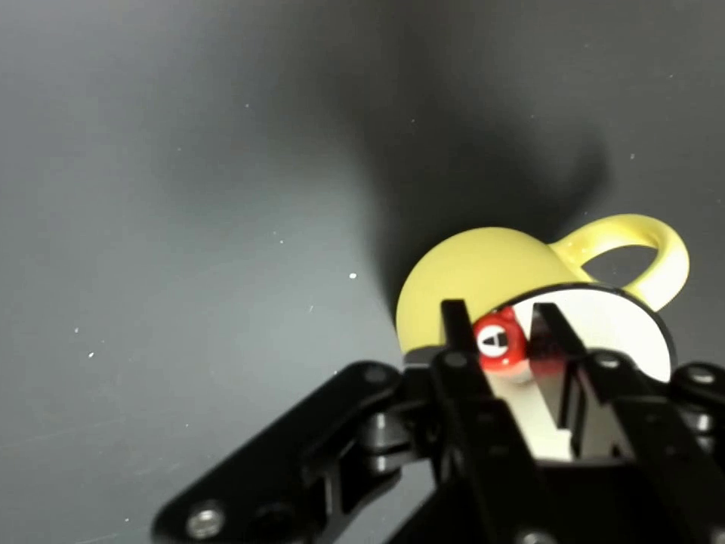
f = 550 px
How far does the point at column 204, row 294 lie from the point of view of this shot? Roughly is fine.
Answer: Close to 25 cm.
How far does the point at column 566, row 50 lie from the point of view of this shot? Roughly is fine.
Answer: Close to 24 cm.
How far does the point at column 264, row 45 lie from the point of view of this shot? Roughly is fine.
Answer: Close to 22 cm.
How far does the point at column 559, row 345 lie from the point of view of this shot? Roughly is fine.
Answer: Close to 14 cm.
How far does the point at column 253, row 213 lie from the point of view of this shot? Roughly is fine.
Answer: Close to 24 cm.
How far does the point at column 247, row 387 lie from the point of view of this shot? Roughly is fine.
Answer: Close to 27 cm.
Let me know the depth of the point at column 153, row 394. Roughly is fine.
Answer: It's 27 cm away.
